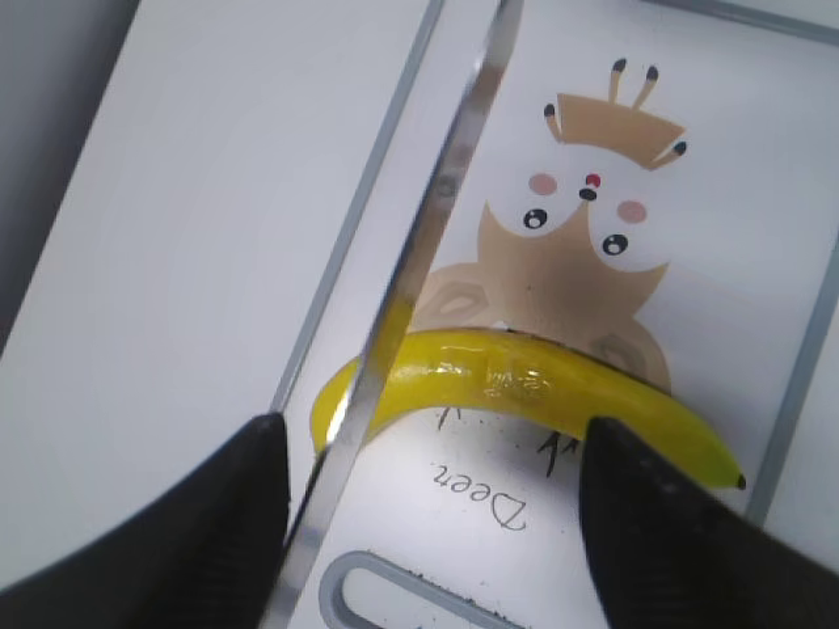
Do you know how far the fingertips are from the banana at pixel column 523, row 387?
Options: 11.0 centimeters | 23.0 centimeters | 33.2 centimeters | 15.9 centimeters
15.9 centimeters
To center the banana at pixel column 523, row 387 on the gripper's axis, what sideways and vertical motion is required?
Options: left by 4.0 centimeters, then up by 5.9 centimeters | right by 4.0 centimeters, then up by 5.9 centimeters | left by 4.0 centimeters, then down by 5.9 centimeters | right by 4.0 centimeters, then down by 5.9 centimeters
right by 4.0 centimeters, then down by 5.9 centimeters
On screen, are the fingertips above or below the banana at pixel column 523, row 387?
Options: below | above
below
